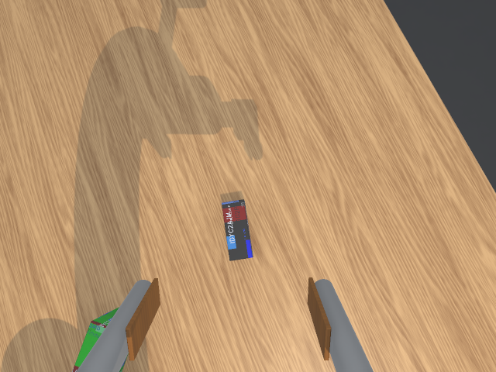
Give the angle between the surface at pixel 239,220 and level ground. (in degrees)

0 deg

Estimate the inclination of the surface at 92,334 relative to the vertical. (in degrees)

90 deg

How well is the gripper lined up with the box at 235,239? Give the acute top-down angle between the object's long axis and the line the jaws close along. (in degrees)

81 deg

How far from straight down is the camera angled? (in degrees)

10 deg

